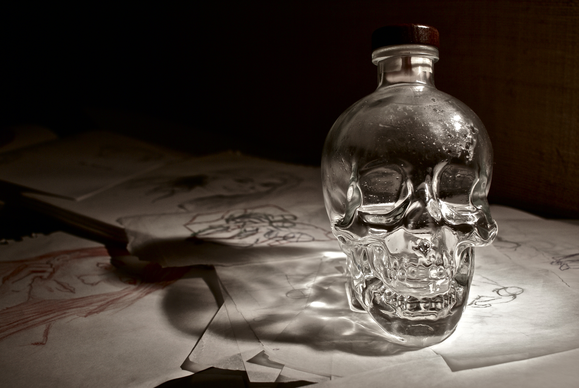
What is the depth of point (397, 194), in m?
0.400
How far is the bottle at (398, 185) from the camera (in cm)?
45.5
